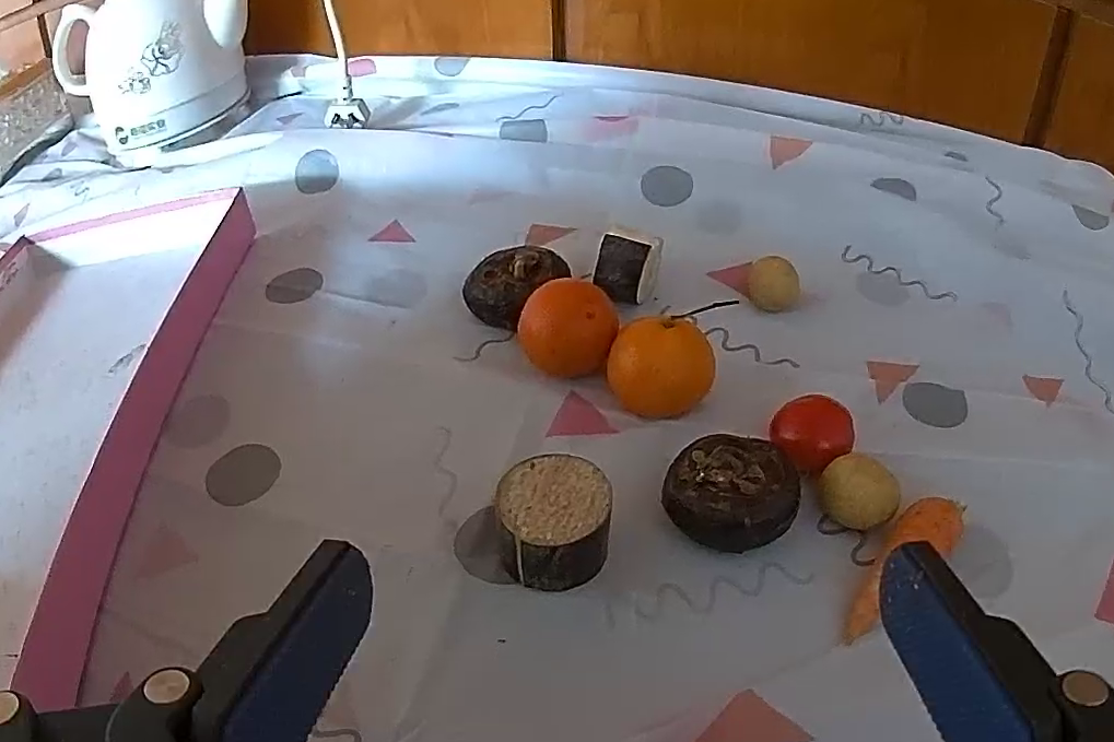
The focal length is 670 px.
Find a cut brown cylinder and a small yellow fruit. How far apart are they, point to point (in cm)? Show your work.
Cut brown cylinder: at (557, 498), depth ≈ 19.1 cm
Small yellow fruit: at (859, 494), depth ≈ 20.7 cm
Difference in the image plane ≈ 9.7 cm
Depth difference = 20.7 − 19.1 = 1.6 cm
Total distance = √(difference in the image plane² + depth difference²) = √(9.7² + 1.6²) = 9.8 cm
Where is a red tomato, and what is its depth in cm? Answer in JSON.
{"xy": [811, 425], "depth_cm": 22.7}
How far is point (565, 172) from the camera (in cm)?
38.7
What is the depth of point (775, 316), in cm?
30.7
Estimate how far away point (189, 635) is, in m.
0.164
